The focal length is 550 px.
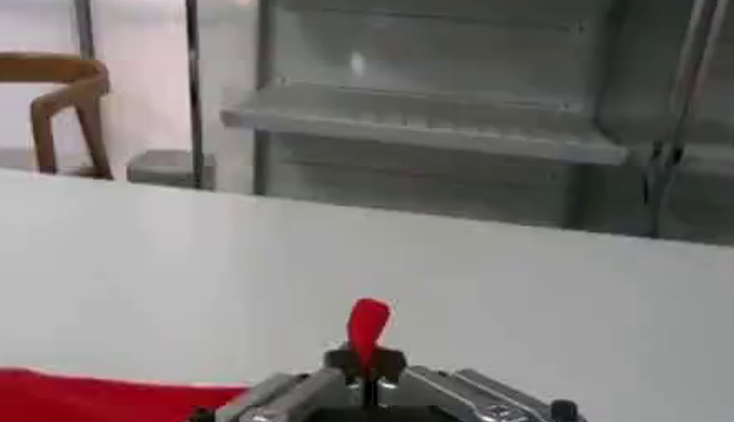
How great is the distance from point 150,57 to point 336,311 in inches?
69.32

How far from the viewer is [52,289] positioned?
1.221 ft

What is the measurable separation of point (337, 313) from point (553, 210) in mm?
1324

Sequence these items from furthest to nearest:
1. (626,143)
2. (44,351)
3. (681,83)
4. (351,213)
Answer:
(626,143)
(681,83)
(351,213)
(44,351)

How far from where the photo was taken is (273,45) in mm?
1579

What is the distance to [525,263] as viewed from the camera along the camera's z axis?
468 millimetres

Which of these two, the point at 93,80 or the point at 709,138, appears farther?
the point at 93,80

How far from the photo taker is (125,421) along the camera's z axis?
247 millimetres

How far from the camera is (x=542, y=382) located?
316mm

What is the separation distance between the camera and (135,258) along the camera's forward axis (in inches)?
16.80

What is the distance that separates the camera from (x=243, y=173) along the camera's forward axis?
4.903 ft

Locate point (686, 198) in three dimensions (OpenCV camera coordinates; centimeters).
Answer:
(70.1, -2.6, 122.2)

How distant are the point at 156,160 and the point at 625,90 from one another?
51.79 inches

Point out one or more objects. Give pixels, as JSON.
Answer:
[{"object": "small red tuft", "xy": [367, 326]}]

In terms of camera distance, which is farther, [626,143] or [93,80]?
[93,80]

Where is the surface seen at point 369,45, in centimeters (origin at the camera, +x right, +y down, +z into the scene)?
(0.5, -45.0, 153.4)

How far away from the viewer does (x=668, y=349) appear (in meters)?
0.36

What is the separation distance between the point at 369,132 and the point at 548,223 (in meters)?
0.66
